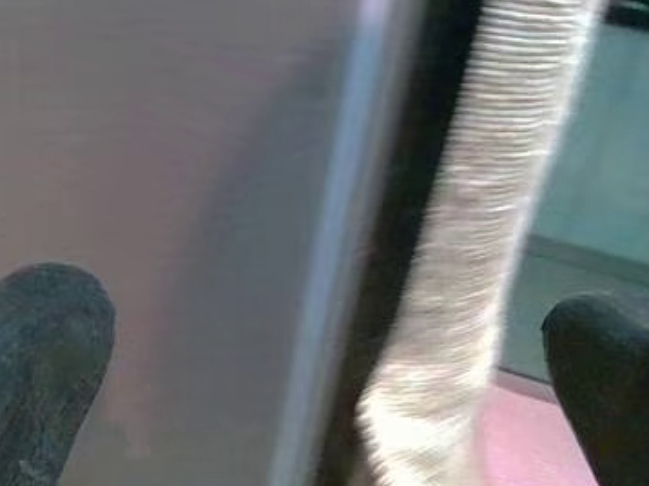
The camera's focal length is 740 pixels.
How far does pixel [553, 323] lie from the point of view of this shot, in cm? Round it.
Answer:
10
distance camera pixel [17, 95]
Report lengths in cm. Round it.
Answer:
19
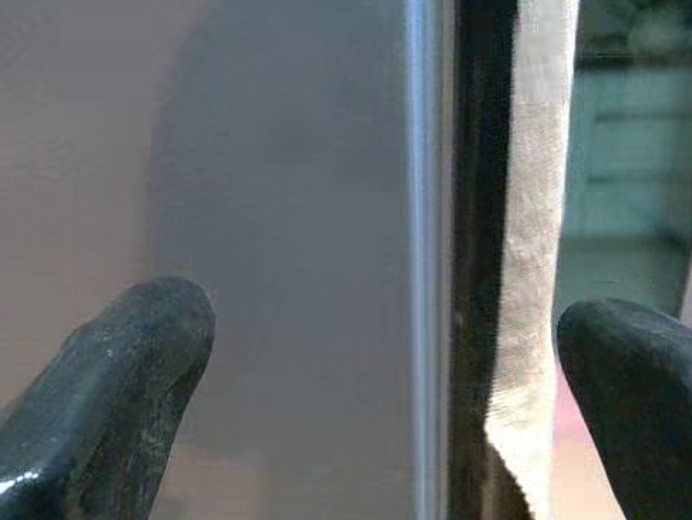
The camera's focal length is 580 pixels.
How far does pixel [315, 81] lie from the point of view of this shot, in cm? Round it.
Answer:
16
distance camera pixel [481, 418]
Report lengths in cm. Round it.
Answer:
20
